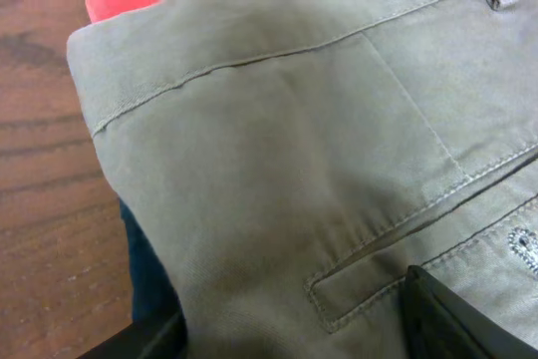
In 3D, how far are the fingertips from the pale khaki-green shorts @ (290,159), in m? 0.041 m
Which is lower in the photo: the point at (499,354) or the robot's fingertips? the point at (499,354)
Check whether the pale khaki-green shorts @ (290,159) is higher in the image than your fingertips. yes
